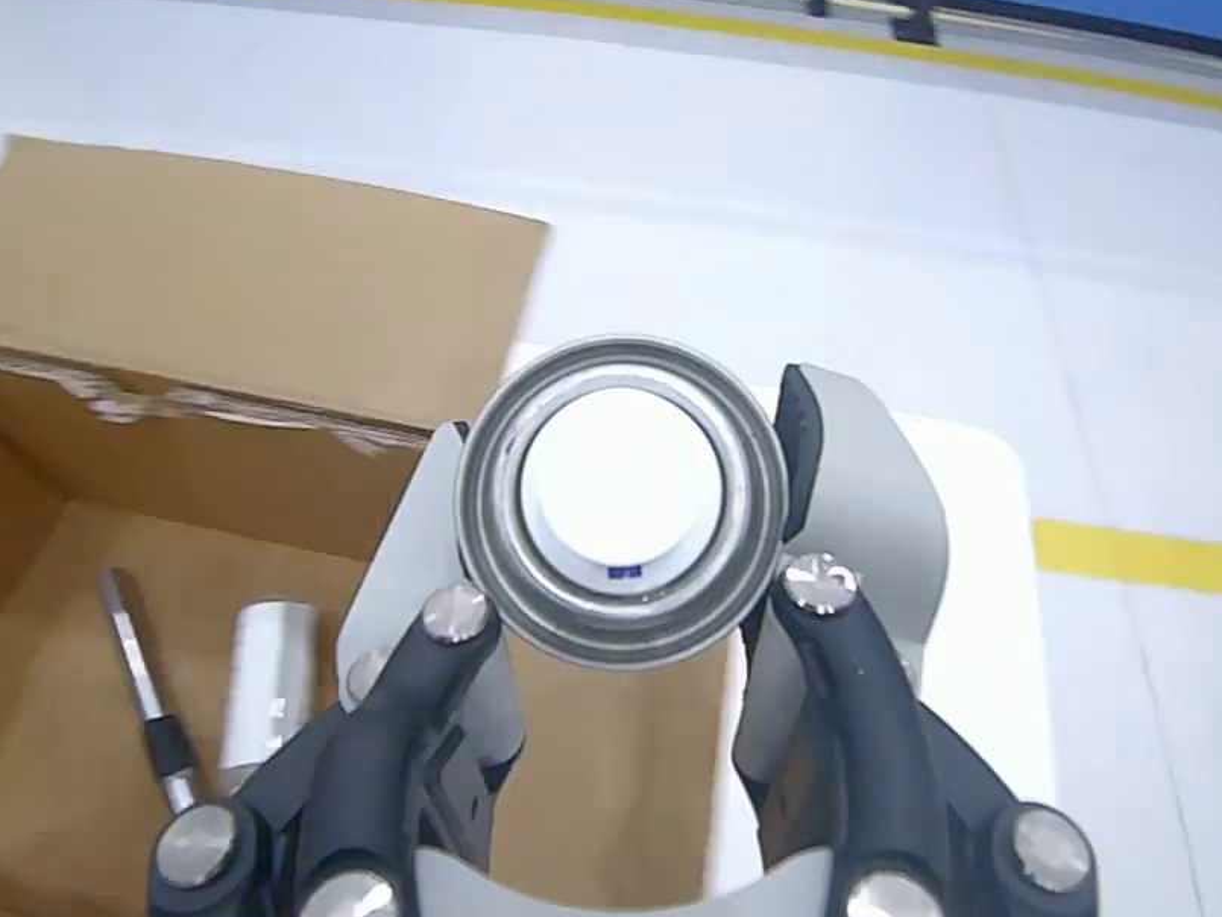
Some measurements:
The real-world width of the metal can is close to 45 millimetres.
